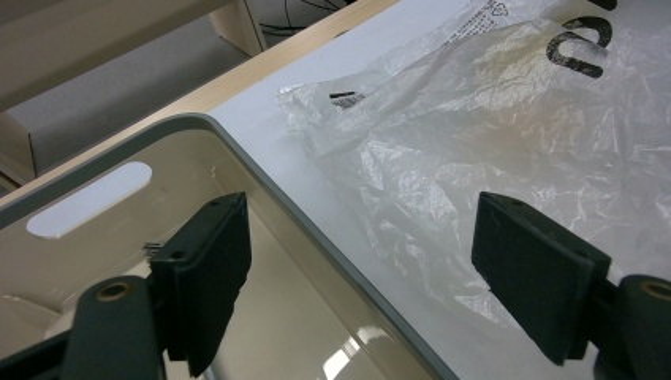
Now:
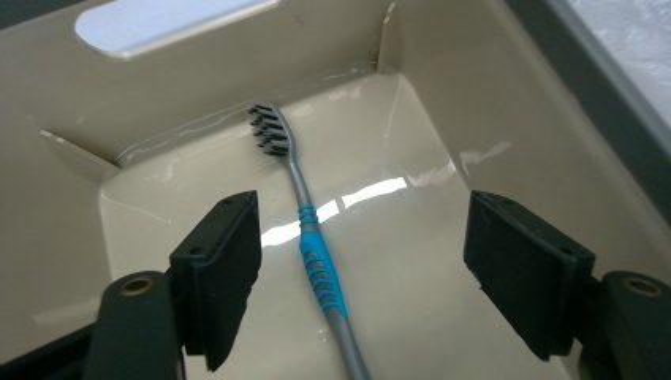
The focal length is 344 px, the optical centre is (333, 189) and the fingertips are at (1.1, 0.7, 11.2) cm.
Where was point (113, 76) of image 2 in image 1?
[52, 250]
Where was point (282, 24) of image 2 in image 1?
[154, 195]
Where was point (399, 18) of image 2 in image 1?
[222, 172]
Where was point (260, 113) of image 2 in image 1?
[148, 248]
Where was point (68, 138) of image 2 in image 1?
[22, 297]
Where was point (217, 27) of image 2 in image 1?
[113, 206]
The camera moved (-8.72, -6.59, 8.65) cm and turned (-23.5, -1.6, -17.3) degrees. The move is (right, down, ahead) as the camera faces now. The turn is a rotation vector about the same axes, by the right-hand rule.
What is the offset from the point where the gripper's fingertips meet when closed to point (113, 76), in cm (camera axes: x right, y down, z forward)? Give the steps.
Same point in image 1: (52, 250)
Lens distortion: small
With the camera's turn undone = (52, 250) rotated by (23.5, 1.6, 17.3) degrees = (67, 19)
Disparity in y = 19 - 76 = -57 px
Pixels from centre = 19 - 189 = -170 px
Depth = (focal length * move down - pixels from centre * move ahead) / disparity = (344 * (-6.59) - (-170) * 8.65) / (-57) = (-2266.96 - (-1470.5)) / (-57) = -796.46 / (-57) = 14.0 cm
Right of the camera = (x - centre x) * depth / focal length = (113 - 333) * 14.0 / 344 = -9.0 cm
Down from the camera = (y - centre y) * depth / focal length = (76 - 189) * 14.0 / 344 = -4.6 cm
From the fingertips = (right, down, depth) - fingertips = (-9.0, -4.6, 14.0) - (1.1, 0.7, 11.2) = (-10.1, -5.3, 2.8) cm
Between the fingers? no
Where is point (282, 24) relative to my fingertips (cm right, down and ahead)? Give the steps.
Same point in image 1: (154, 195)
Lens distortion: small
With the camera's turn undone = (154, 195) rotated by (23.5, 1.6, 17.3) degrees = (176, -11)
Disparity in x = 176 - 282 = -106 px
Pixels from centre = 176 - 333 = -157 px
Depth = (focal length * move right - pixels from centre * move ahead) / disparity = (344 * (-8.72) - (-157) * 8.65) / (-106) = (-2999.68 - (-1358.05)) / (-106) = -1641.63 / (-106) = 15.5 cm
Right of the camera = (x - centre x) * depth / focal length = (282 - 333) * 15.5 / 344 = -2.3 cm
Down from the camera = (y - centre y) * depth / focal length = (24 - 189) * 15.5 / 344 = -7.4 cm
From the fingertips = (right, down, depth) - fingertips = (-2.3, -7.4, 15.5) - (1.1, 0.7, 11.2) = (-3.4, -8.1, 4.3) cm
Between the fingers? no
